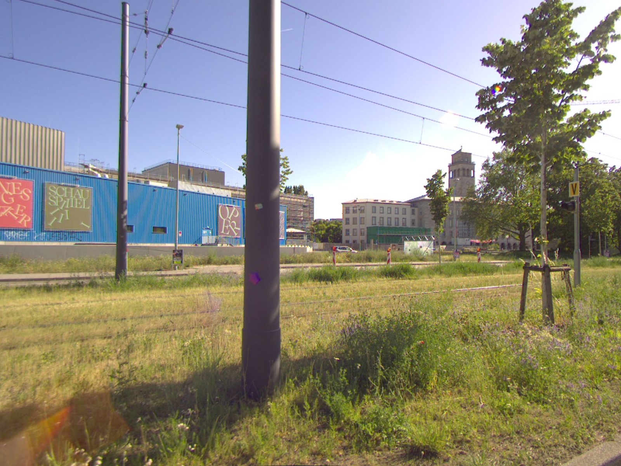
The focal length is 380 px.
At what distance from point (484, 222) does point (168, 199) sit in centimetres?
5954

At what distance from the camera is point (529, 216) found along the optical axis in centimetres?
2750

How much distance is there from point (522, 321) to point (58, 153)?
2524 inches

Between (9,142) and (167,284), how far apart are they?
5197 cm

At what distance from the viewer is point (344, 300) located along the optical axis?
31.8 feet

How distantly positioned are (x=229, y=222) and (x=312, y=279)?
43008 millimetres

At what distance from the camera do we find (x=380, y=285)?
12.9 meters

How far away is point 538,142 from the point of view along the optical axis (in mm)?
6647

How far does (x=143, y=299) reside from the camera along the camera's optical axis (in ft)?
30.7

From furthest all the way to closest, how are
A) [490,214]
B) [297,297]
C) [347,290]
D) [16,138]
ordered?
[490,214] → [16,138] → [347,290] → [297,297]

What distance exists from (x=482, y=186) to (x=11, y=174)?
75.4 meters

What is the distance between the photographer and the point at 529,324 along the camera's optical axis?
6765 millimetres

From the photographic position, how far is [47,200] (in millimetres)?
36077

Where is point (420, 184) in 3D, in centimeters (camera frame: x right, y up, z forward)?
(656, 277, 2292)

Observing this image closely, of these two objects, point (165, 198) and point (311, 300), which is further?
point (165, 198)

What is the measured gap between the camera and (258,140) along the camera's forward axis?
11.6 ft

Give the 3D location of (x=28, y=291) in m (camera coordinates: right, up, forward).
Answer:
(-8.36, -1.66, 11.18)

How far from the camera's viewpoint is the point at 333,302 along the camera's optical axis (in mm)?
9365

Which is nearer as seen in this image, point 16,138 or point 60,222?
point 60,222

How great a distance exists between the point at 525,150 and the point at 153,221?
44640 mm

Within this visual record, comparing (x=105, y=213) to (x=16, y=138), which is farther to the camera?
(x=16, y=138)

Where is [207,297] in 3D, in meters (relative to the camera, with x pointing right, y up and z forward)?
(-2.53, -1.53, 9.32)

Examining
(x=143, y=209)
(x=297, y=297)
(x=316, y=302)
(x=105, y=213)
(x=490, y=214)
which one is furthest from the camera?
(x=490, y=214)
